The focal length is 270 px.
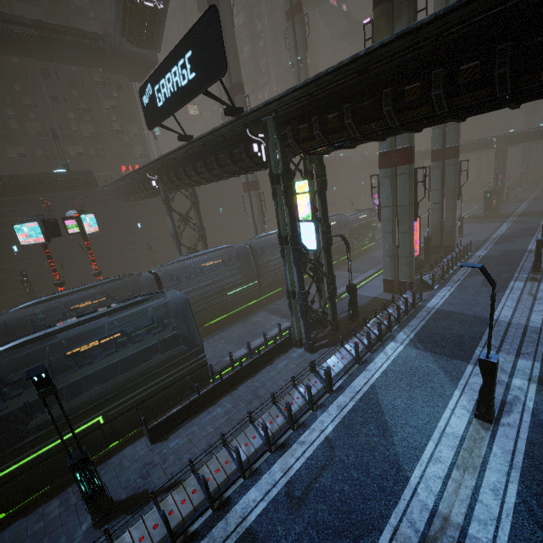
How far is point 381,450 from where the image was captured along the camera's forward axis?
30.1 feet

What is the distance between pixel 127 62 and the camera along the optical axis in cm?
3284

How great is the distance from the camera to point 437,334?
1491 cm

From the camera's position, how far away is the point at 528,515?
695 cm

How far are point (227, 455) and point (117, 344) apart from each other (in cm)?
695

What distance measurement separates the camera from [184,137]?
14570mm

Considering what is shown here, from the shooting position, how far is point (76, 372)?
9.99 meters

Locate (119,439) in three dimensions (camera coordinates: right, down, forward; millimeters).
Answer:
(-6315, 6948, 11258)

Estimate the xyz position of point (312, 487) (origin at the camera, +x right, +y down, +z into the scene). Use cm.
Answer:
(127, 665, 837)

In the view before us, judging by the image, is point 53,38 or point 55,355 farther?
point 53,38

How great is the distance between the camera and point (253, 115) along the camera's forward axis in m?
12.0

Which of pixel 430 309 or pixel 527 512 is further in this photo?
pixel 430 309

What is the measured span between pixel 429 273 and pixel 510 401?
12.9m

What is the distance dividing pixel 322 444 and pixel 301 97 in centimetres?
1296

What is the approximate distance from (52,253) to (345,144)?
102 feet

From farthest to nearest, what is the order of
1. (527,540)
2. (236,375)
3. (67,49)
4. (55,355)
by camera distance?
(67,49), (55,355), (236,375), (527,540)

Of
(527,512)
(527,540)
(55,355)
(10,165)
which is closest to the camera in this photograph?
(527,540)

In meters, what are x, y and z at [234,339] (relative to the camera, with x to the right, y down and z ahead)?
(-2.71, 5.01, 19.91)

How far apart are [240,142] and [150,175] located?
40.7 ft

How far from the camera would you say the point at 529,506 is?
7.11m

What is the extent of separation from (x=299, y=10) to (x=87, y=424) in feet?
136

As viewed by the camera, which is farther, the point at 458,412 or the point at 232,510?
the point at 458,412

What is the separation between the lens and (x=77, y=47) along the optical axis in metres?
28.5
